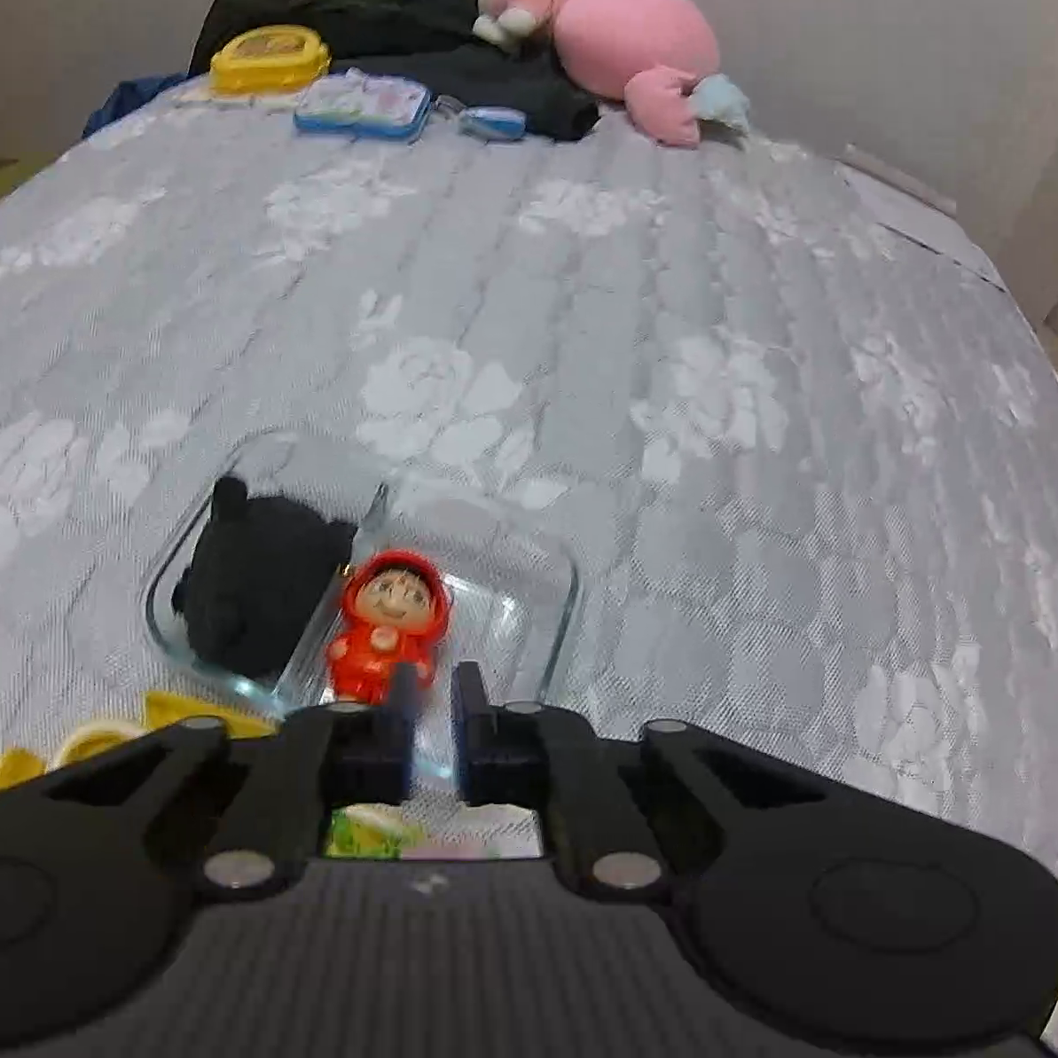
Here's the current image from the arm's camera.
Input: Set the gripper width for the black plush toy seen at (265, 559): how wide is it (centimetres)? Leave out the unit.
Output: 6.1
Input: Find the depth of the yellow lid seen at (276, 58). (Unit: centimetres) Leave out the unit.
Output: 69.2
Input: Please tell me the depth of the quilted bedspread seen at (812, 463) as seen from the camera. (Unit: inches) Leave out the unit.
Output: 17.4
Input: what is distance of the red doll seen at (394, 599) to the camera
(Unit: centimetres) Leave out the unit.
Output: 29.9
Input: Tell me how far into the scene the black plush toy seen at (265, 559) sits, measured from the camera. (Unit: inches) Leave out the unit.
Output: 11.1
